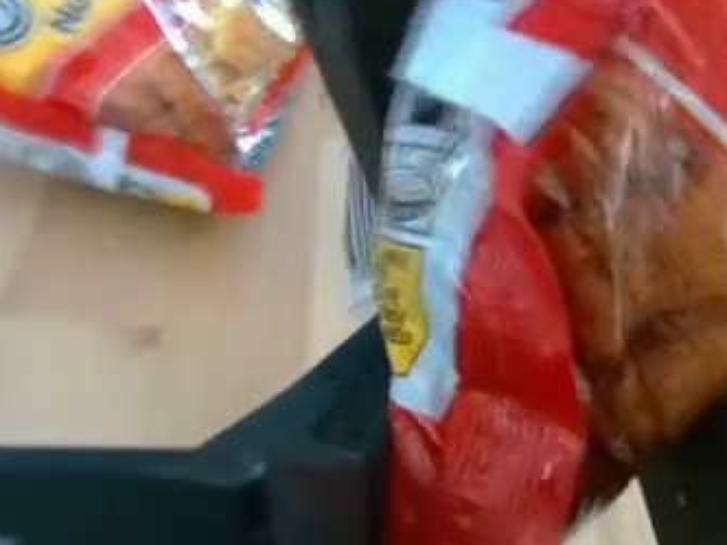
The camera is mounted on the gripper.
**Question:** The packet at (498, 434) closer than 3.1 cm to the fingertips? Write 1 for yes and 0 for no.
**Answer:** 0

